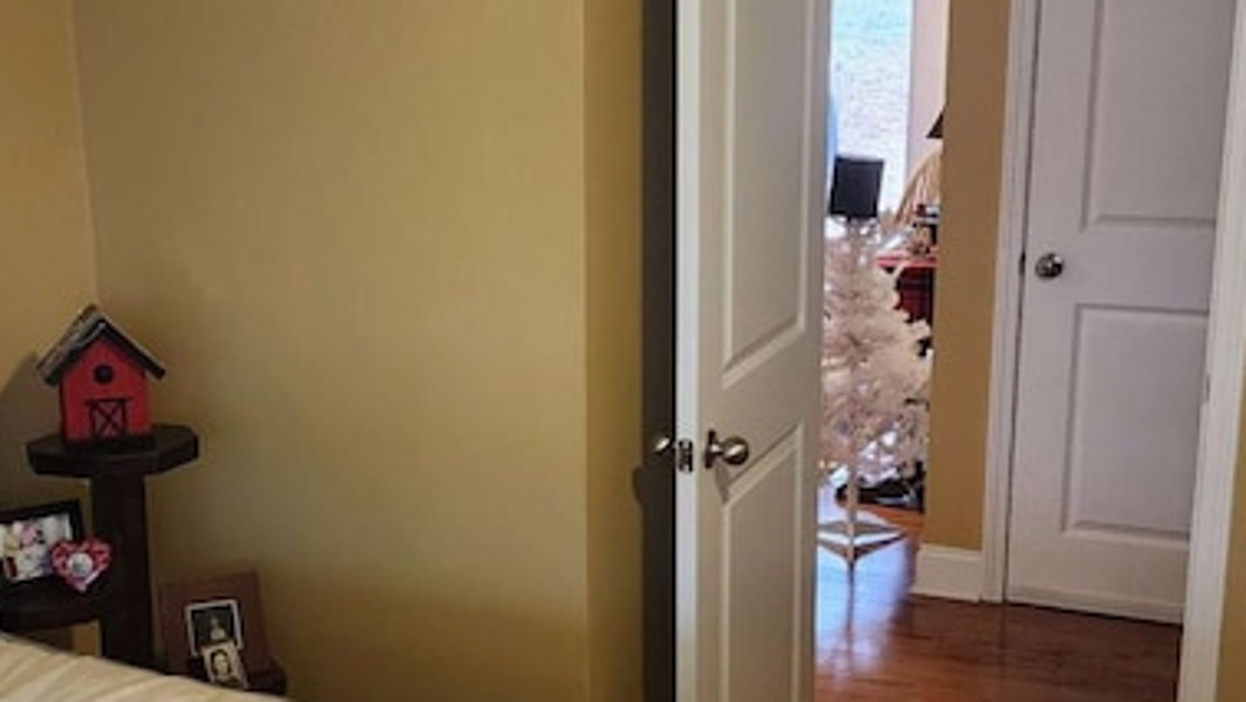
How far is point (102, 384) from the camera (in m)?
3.035
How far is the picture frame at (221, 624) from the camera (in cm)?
313.1
